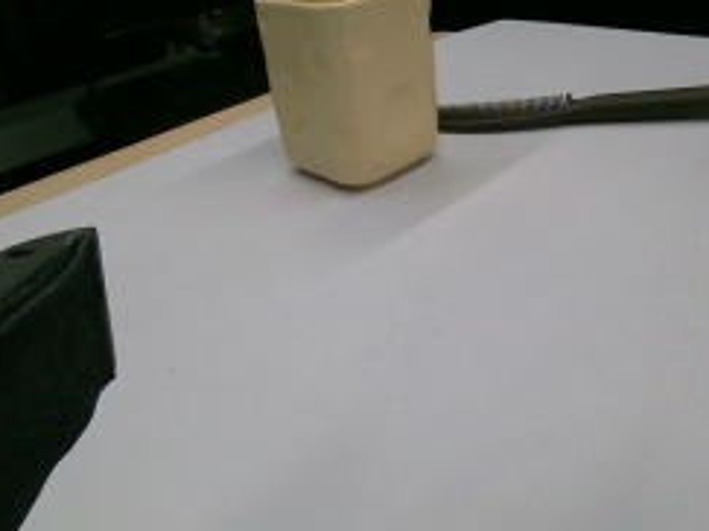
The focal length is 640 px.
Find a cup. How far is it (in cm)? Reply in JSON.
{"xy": [345, 33], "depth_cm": 33.2}
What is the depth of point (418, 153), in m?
0.395
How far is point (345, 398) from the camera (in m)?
0.241
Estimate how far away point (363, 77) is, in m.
0.346
